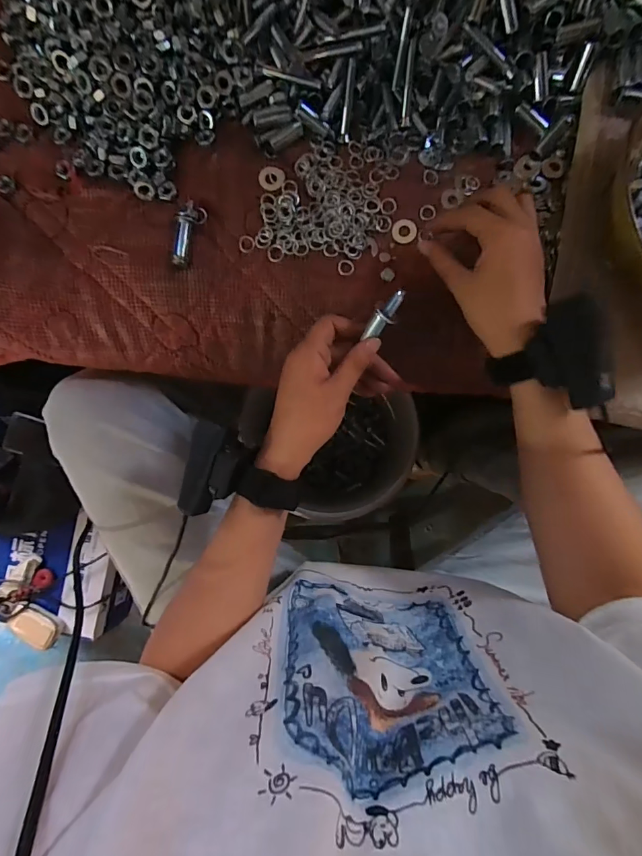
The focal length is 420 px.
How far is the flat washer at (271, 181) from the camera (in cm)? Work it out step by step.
Endpoints: (257, 179), (285, 179)
True span ≈ 2.5 cm
Span in the image = 285 - 257 = 28 px
Depth = focal length · true span / span in the image = 420 · 2.5 / 28 = 37.5 cm
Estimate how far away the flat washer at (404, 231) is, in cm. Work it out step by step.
Endpoints: (390, 232), (417, 232)
True span ≈ 2.4 cm
Span in the image = 417 - 390 = 27 px
Depth = focal length · true span / span in the image = 420 · 2.4 / 27 = 37.3 cm
